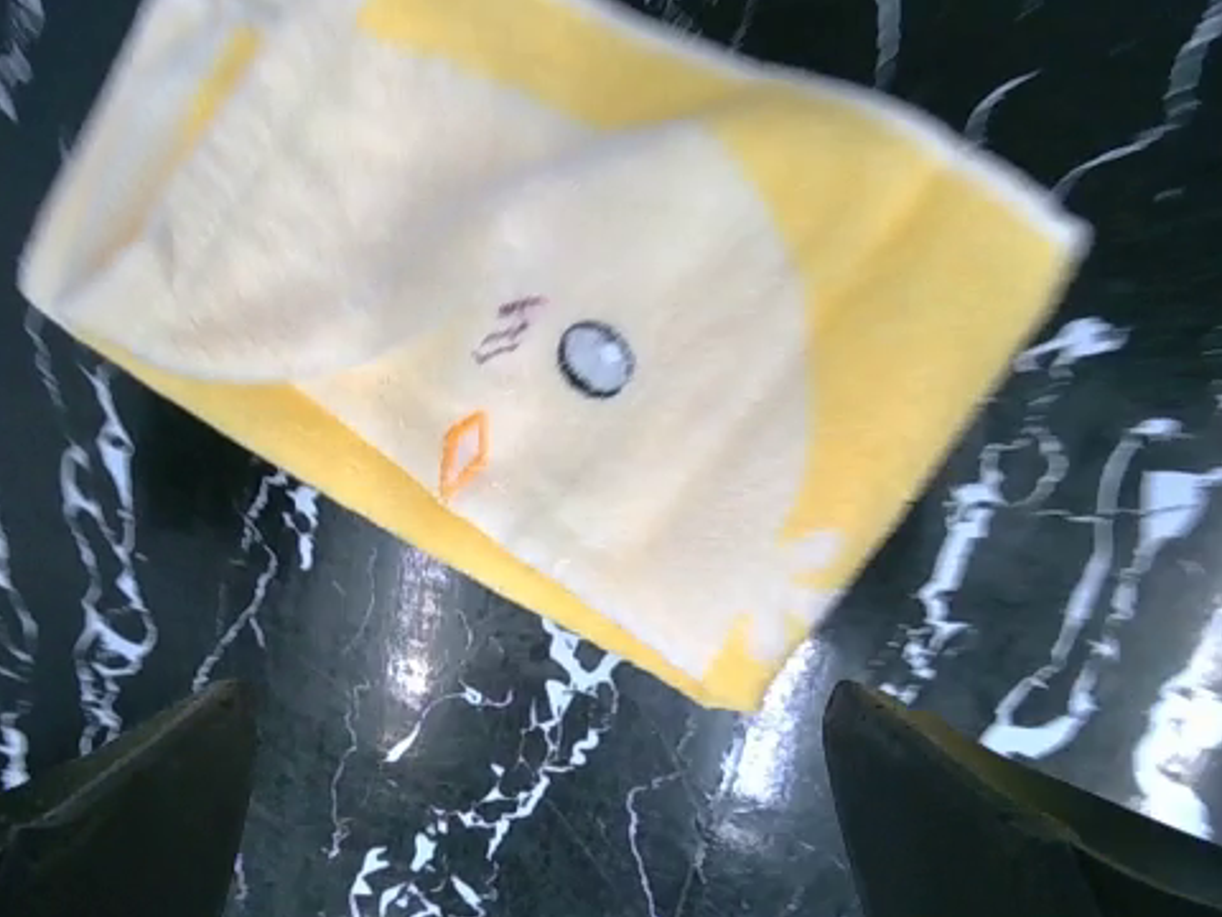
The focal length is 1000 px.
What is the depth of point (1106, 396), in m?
0.251
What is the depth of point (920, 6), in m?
0.238
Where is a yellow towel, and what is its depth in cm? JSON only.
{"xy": [566, 340], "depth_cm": 25.7}
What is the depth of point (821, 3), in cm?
24.2
